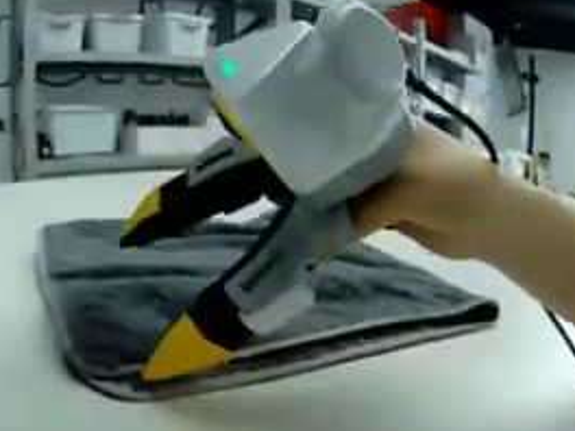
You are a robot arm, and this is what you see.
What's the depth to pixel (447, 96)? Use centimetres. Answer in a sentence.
Pixel (447, 96) is at a depth of 427.7 cm.
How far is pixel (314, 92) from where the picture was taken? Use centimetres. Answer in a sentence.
Pixel (314, 92) lies at roughly 17.2 cm from the camera.
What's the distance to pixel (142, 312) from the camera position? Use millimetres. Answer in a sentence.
Measured from the camera, pixel (142, 312) is 292 mm away.
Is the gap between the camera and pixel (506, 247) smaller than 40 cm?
Yes.
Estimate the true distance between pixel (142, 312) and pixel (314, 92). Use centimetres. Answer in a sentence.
Measured in 3D, the distance from pixel (142, 312) to pixel (314, 92) is 19.5 cm.
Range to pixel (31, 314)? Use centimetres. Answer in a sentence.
In camera coordinates, pixel (31, 314) has a depth of 30.0 cm.
